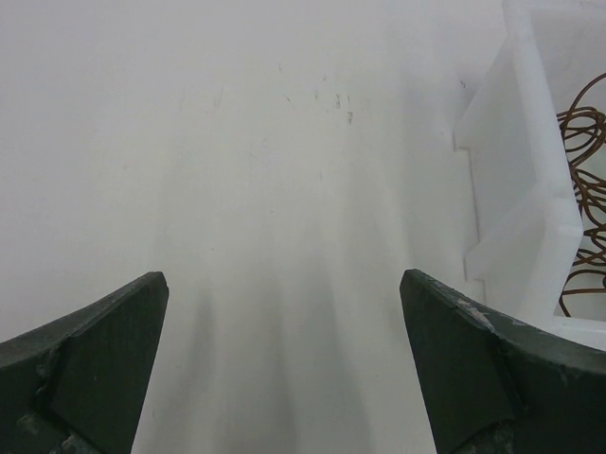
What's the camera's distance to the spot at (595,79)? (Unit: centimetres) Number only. 23.6
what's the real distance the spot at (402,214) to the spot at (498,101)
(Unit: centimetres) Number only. 7.6
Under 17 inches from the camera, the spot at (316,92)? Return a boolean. True
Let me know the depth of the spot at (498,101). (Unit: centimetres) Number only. 21.6
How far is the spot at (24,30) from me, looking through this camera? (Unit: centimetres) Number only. 29.8
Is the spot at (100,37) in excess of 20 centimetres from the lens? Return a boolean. True
